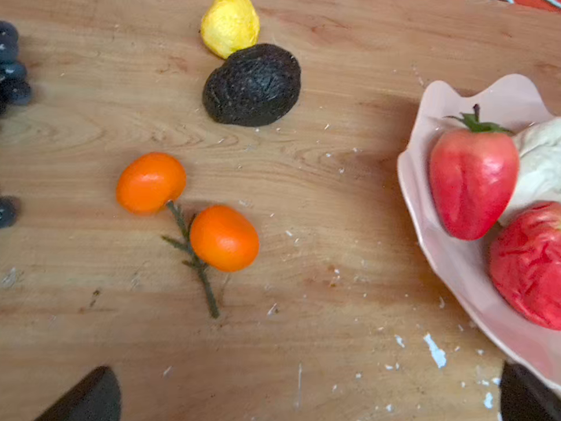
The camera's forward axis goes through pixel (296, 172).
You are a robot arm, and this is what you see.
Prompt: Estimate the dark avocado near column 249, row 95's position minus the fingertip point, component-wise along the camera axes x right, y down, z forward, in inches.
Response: -1.7, -3.9, 8.0

